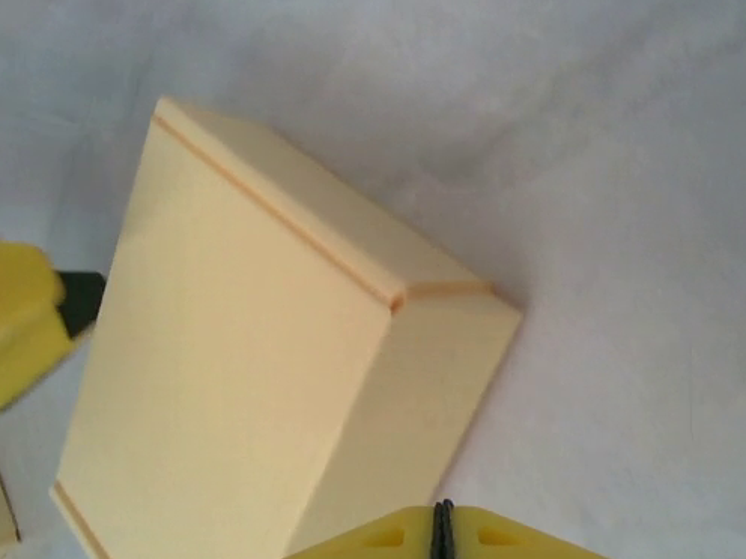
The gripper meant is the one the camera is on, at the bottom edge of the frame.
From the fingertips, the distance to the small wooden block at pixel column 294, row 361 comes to 0.061 m.
